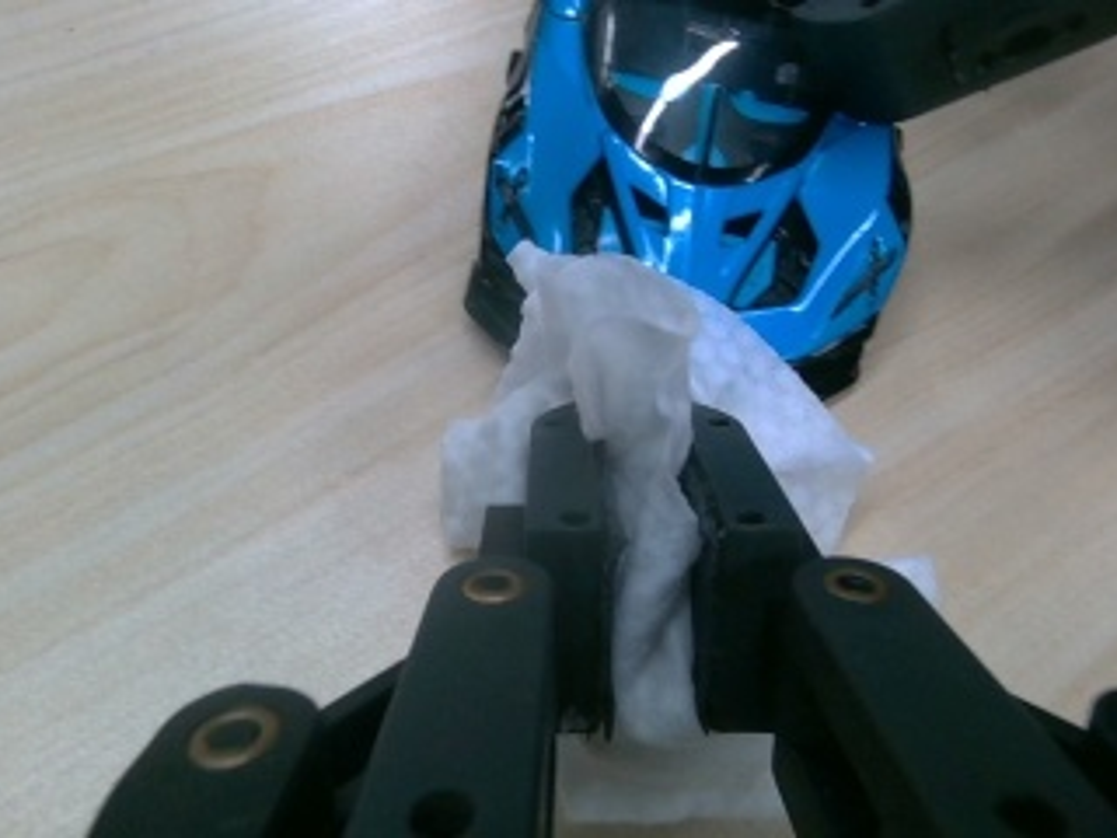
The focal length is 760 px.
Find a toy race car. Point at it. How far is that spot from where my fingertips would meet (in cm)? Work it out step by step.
Where the fingertips would meet: at (623, 469), depth ≈ 11.4 cm
Toy race car: at (668, 162), depth ≈ 12.0 cm
Forward = object depth − fingertip depth = 12.0 − 11.4 = 0.6 cm
Right of the fingertips ≈ 0.8 cm
Down from the fingertips ≈ -4.8 cm
Distance = √(forward² + right² + down²) = √(0.6² + 0.8² + (-4.8)²) = 4.9 cm
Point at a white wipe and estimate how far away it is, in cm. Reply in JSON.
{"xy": [633, 350], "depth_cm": 8.4}
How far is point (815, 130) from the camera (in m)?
0.12
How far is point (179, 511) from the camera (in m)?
0.12
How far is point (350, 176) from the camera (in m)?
0.14
